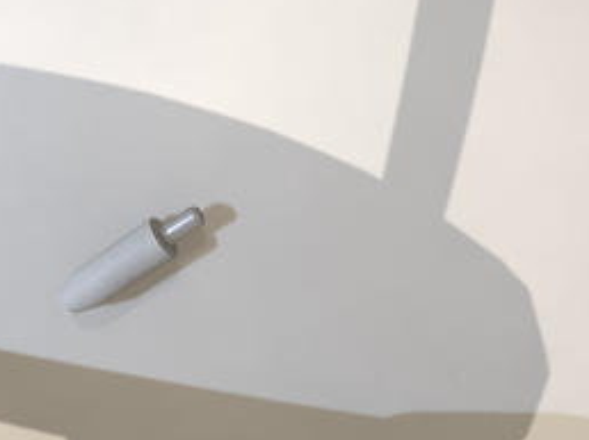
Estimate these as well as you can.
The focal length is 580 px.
- Need to know the nearer one: the spot at (462, 429) or the plug near (128, 261).
- the plug near (128, 261)
- If you stretched a string from the plug near (128, 261) straight to the spot at (485, 409), how long would it be? In cm, please.
- 11.1 centimetres
- Depth of the spot at (485, 409) from the viewer? In cm, please.
- 16.2 centimetres
- In three-dimensional space, how far apart are the spot at (462, 429) and the spot at (277, 397)? In cm, please.
- 5.8 centimetres
- How far would I have to move to get from the spot at (188, 384) to the spot at (336, 429) in a straight line? In cm, please.
- 4.6 centimetres
- Can you tell how far the spot at (336, 429) is from the camera? In cm, please.
- 16.3 centimetres
